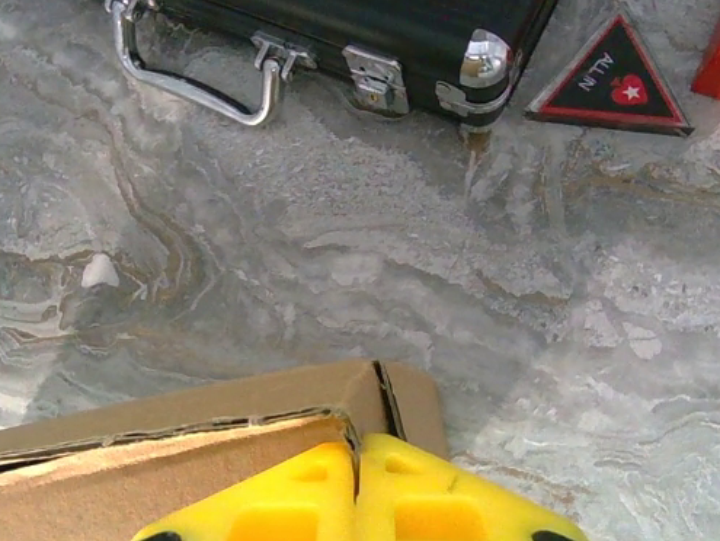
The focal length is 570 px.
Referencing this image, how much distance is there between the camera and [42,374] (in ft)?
0.924

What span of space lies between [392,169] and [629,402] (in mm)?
143

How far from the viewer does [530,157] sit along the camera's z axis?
258 mm

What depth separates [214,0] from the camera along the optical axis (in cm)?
24.8

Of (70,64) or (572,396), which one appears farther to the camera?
(70,64)

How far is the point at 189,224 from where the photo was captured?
283 mm

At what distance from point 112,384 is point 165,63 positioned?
17.3 cm

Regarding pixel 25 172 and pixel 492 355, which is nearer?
pixel 492 355

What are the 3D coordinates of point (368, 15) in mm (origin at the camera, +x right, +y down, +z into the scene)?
(3, -99, 218)

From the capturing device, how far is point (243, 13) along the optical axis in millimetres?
247

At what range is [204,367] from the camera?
0.267 m

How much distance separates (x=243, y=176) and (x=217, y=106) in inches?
1.52

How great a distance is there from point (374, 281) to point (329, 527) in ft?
0.643

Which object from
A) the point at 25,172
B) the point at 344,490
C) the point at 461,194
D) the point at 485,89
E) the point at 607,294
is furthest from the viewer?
the point at 25,172

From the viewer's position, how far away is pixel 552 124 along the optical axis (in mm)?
259

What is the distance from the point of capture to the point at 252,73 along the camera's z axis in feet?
0.963

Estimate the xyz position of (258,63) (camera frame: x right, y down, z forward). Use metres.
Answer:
(-0.047, -0.096, 0.260)

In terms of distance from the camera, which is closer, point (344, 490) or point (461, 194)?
point (344, 490)

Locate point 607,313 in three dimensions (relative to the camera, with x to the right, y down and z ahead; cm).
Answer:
(10.3, 1.8, 23.9)

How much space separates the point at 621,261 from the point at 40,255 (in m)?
0.286

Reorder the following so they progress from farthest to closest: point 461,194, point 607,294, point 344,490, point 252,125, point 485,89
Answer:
point 252,125
point 461,194
point 607,294
point 485,89
point 344,490

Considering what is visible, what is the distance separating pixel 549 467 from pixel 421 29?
0.179m

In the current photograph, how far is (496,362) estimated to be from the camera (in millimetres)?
243
